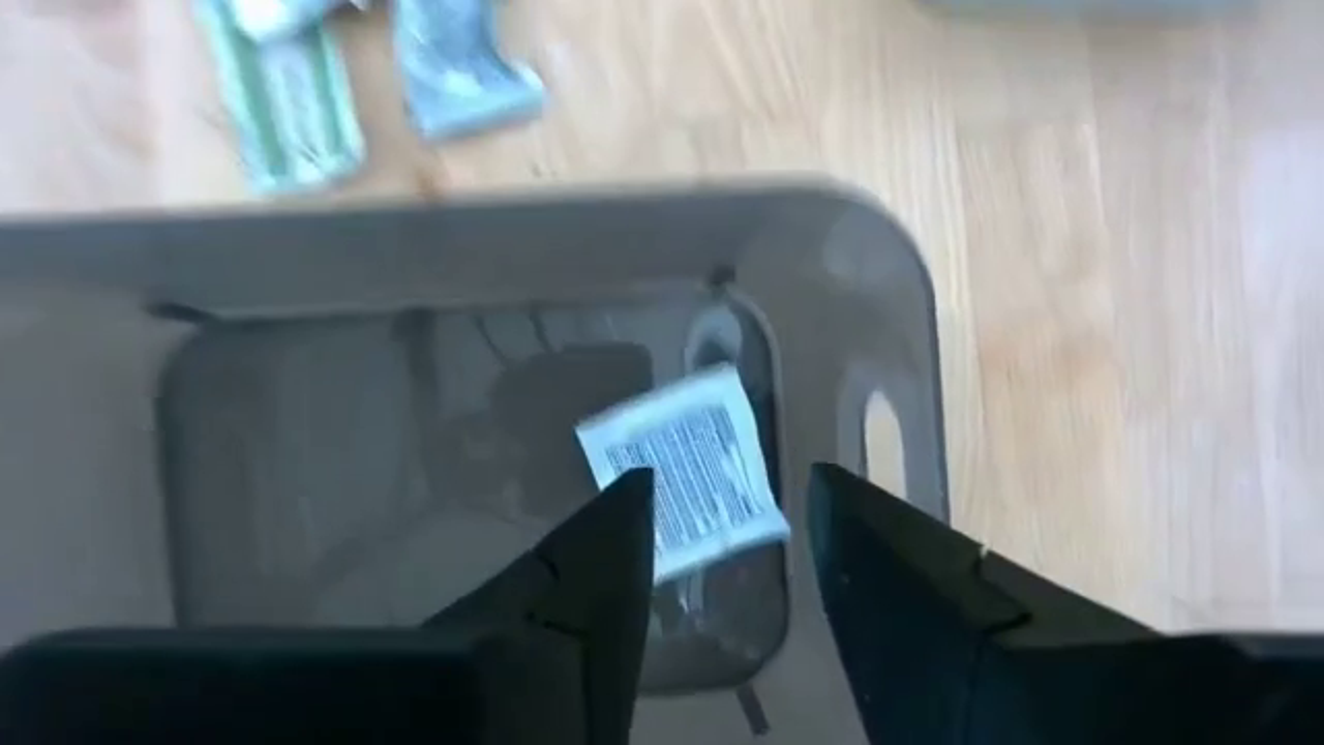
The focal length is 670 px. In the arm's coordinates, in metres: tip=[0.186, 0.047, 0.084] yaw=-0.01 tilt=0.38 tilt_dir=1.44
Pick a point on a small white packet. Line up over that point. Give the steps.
Small white packet: at (683, 431)
Going straight down, the gripper lands at: (690, 445)
Error right in the image ≈ -0.002 m
Error up in the image ≈ 0.004 m
Image right, in the arm's axes = (cos(yaw), sin(yaw)) = (cos(-0.01), sin(-0.01)) = (1.000, -0.010)
Image up, in the arm's axes = (-sin(yaw), cos(yaw)) = (0.010, 1.000)
Move = error right · image right + error up · image up = -0.002 · (1.000, -0.010) + 0.004 · (0.010, 1.000) = (-0.002, 0.004) m
Goal = tip + move = (0.186, 0.047) + (-0.002, 0.004) = (0.184, 0.051) m
Length of the move = √((-0.002)² + 0.004²) = 0.004 m
Lined up already (within 0.02 m)? 0.004 < 0.02, so yes
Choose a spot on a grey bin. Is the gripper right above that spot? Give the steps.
Grey bin: at (394, 363)
Going straight down, the gripper lands at: (690, 445)
Error right in the image ≈ -0.085 m
Error up in the image ≈ 0.023 m
Image right, in the arm's axes = (cos(yaw), sin(yaw)) = (cos(-0.01), sin(-0.01)) = (1.000, -0.010)
Image up, in the arm's axes = (-sin(yaw), cos(yaw)) = (0.010, 1.000)
Move = error right · image right + error up · image up = -0.085 · (1.000, -0.010) + 0.023 · (0.010, 1.000) = (-0.085, 0.024) m
Goal = tip + move = (0.186, 0.047) + (-0.085, 0.024) = (0.101, 0.071) m
Length of the move = √((-0.085)² + 0.024²) = 0.088 m
Lined up (within 0.02 m)? 0.088 ≥ 0.02, so no
